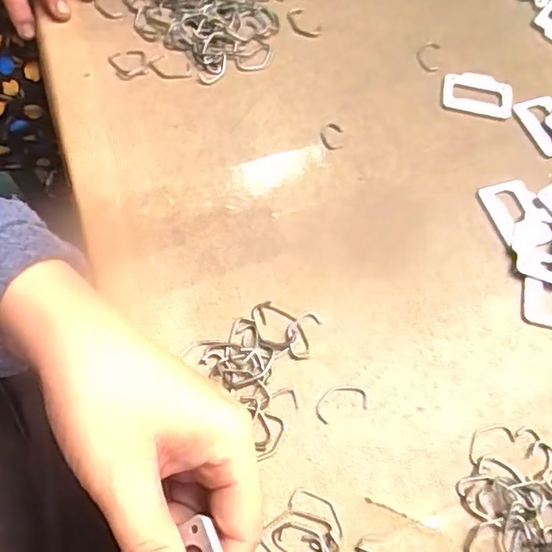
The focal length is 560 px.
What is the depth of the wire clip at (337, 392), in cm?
31.8
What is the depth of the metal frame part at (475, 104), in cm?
42.5
